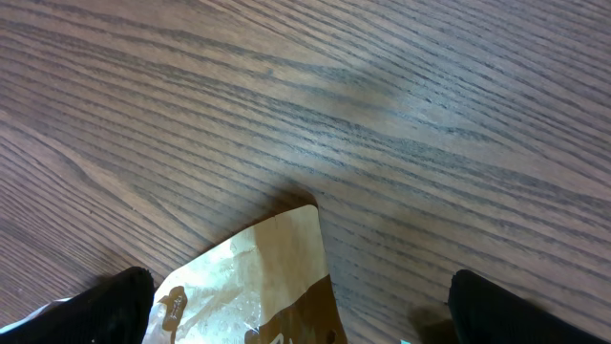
Q1. Say whether point (164, 104) is located less than 41 centimetres from the camera that shot this. Write 1 for yes and 0 for no.
A1. 1

Q2. Can you see whether point (318, 75) or point (86, 118) is farther from the camera?
A2. point (86, 118)

Q3. Ranking point (411, 310) and point (55, 123) by distance from the camera, which comes out farther?
A3. point (55, 123)

Q4. Which is closer to the camera if you compare point (487, 52) and point (121, 259)?
A4. point (487, 52)

